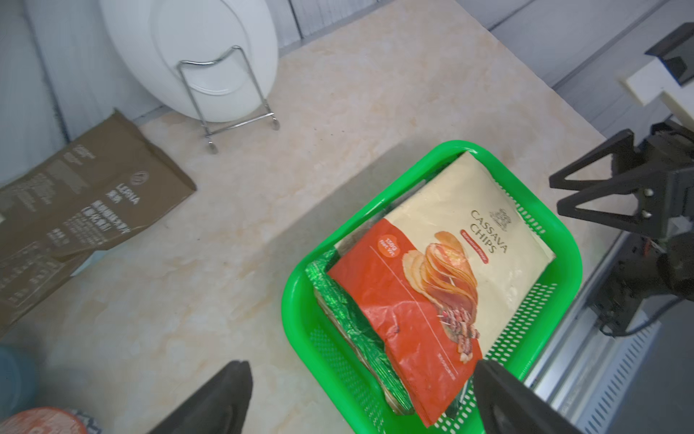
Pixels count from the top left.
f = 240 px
- distance camera to the point at column 521, row 153 (mm): 502
- the point at column 178, row 302 distance from viewpoint (mm): 336
- estimated 3D distance, the point at column 514, row 252 to the point at column 204, row 106 (mm): 473
- deeper of the point at column 204, row 106 and the point at column 554, row 92: point at column 554, row 92
- depth reading for the point at column 427, row 405 (mm): 251
- measured depth of the point at column 216, row 230 (mm): 370
